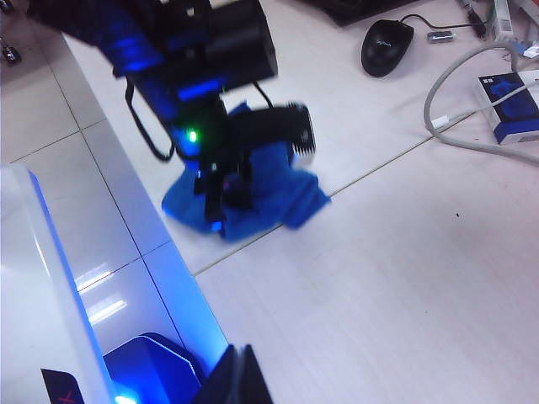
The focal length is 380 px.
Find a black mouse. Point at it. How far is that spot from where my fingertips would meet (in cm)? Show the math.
Where the fingertips would meet: at (238, 349), depth ≈ 9.6 cm
Black mouse: at (386, 42), depth ≈ 53.4 cm
Ahead = object depth − fingertip depth = 53.4 − 9.6 = 43.8 cm
Right of the fingertips ≈ 16.4 cm
Down from the fingertips ≈ -25.7 cm
Total distance = √(ahead² + right² + down²) = √(43.8² + 16.4² + (-25.7)²) = 53.4 cm
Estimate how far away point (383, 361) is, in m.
0.372
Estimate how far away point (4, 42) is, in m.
1.668
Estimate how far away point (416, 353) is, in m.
0.374
